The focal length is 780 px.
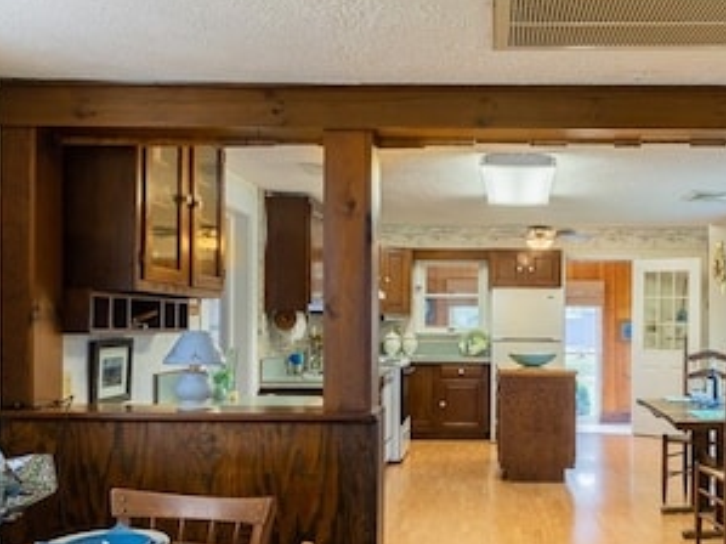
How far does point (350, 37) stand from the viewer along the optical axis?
222cm

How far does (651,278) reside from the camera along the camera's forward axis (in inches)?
309

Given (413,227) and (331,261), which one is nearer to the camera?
(331,261)

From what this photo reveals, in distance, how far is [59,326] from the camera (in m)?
3.01

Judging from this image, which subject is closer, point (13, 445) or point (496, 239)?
point (13, 445)

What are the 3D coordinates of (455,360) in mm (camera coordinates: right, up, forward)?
(997, -936, 8094)

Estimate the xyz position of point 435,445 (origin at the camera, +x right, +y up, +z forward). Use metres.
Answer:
(0.76, -1.76, 7.78)

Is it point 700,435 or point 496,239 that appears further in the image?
point 496,239

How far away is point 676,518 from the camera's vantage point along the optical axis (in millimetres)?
4889

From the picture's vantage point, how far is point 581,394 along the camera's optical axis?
8988mm

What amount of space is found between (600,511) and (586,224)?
283cm

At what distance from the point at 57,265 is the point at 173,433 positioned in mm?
781

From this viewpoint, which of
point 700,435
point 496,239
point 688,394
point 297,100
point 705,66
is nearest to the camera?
point 705,66

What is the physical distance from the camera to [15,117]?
9.25 feet

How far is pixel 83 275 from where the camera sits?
3.02 meters

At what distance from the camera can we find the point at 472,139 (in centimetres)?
267

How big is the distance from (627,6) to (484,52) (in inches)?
20.2

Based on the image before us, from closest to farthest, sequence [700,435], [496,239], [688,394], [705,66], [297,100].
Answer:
[705,66] → [297,100] → [700,435] → [688,394] → [496,239]

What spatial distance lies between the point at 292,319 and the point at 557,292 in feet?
10.8

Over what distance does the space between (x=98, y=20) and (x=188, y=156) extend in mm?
1370

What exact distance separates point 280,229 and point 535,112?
317 cm

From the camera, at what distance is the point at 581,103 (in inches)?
98.5

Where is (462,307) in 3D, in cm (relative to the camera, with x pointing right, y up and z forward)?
(110, -38, 833)
